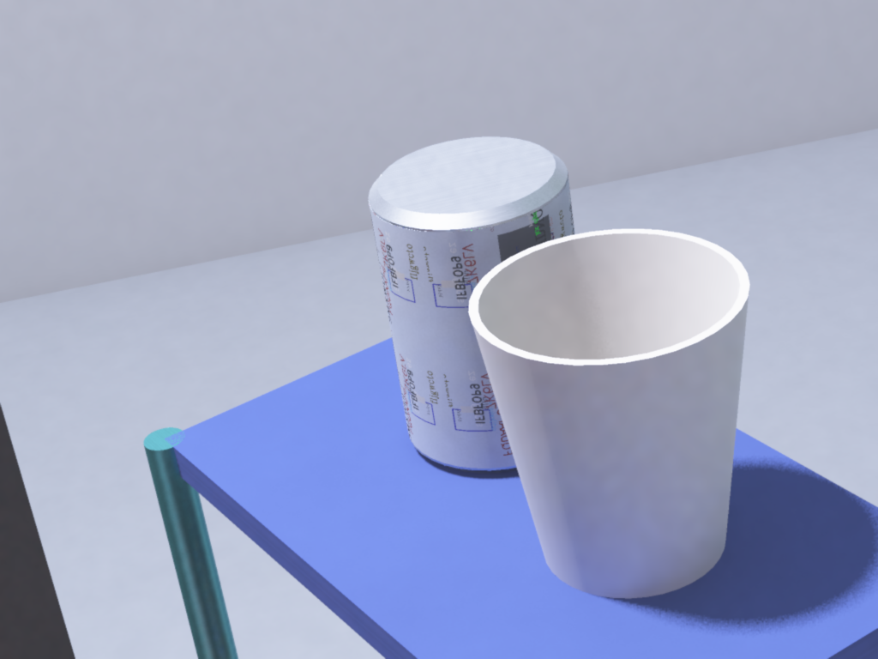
Input: Looking at this photo, what's the depth of the can at [437, 269]?
Output: 26.1 inches.
Input: Which is farther out, the point at [80, 117] or the cup at [620, 423]?
Output: The point at [80, 117].
Input: How far back from the lens is the point at [351, 583]?
Output: 25.9 inches.
